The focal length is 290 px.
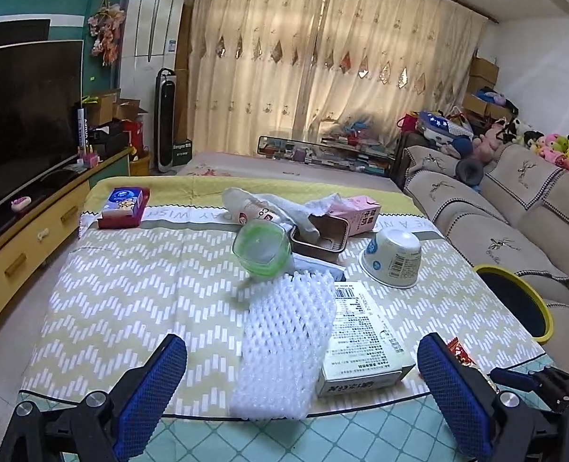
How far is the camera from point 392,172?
2681 millimetres

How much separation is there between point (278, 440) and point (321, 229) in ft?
0.947

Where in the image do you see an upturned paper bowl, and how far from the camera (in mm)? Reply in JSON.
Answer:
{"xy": [392, 253], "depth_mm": 368}

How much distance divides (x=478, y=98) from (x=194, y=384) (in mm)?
3081

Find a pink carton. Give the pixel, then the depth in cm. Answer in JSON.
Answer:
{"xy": [359, 214], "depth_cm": 45.5}

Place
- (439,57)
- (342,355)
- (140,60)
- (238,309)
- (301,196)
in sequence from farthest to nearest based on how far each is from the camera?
(439,57) → (140,60) → (301,196) → (238,309) → (342,355)

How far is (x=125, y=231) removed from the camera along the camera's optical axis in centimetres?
39.5

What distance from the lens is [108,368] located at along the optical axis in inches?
8.26

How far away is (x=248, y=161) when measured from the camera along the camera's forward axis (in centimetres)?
255.6

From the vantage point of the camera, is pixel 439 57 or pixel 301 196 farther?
pixel 439 57

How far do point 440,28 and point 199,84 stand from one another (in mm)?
2602

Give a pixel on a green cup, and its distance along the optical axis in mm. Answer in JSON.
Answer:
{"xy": [261, 248], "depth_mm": 300}

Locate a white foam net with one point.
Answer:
(284, 340)

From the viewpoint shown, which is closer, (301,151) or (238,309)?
(238,309)

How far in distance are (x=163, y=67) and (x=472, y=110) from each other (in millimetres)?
2933

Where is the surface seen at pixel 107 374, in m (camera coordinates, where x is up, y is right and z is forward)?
(-0.125, -0.164, 0.204)

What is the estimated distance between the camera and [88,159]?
1.604m

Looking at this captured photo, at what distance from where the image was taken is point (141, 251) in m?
0.369

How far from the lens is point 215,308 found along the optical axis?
30.0 cm

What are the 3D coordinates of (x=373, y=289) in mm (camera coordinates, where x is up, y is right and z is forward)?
(-75, 116, 362)

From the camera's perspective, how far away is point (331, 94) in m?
2.806

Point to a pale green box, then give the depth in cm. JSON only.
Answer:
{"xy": [359, 340], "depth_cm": 24.8}

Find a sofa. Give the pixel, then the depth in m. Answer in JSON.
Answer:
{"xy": [537, 231], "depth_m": 1.339}
